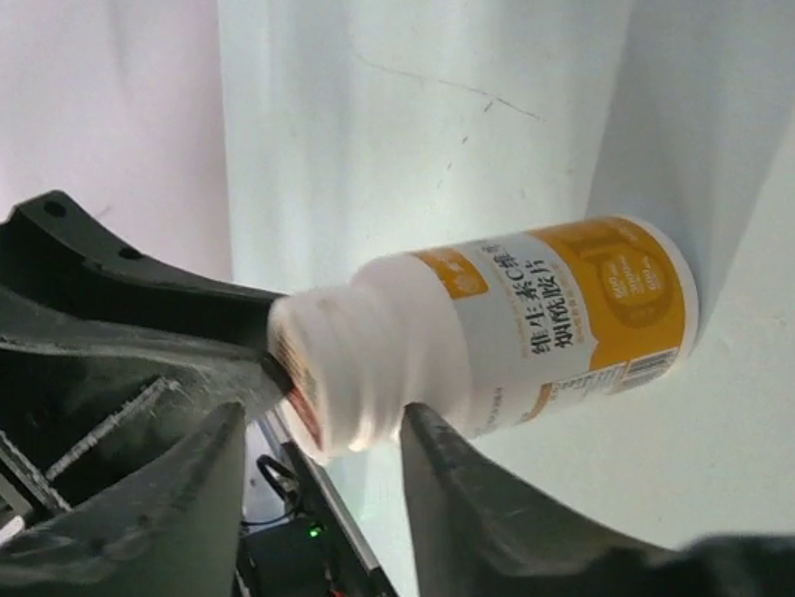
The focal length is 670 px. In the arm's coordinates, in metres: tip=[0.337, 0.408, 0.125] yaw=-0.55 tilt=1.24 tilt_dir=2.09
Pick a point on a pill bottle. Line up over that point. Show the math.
Pill bottle: at (496, 327)
Where the gripper would land: (673, 344)
Error right in the picture ≈ 0.005 m (as if seen from straight overhead; perspective puts the point's pixel left of the landing spot)
Error up in the picture ≈ 0.016 m
Picture right, in the arm's axes = (cos(yaw), sin(yaw)) = (cos(-0.55), sin(-0.55)) = (0.853, -0.523)
Picture up, in the arm's axes = (-sin(yaw), cos(yaw)) = (0.523, 0.853)
Move = error right * picture right + error up * picture up = 0.005 * (0.853, -0.523) + 0.016 * (0.523, 0.853) = (0.013, 0.011) m
New position = tip + move = (0.337, 0.408) + (0.013, 0.011) = (0.350, 0.419) m
Distance to move = sqrt(0.013^2 + 0.011^2) = 0.017 m
Already lined up (within 0.02 m)? 0.017 < 0.02, so yes
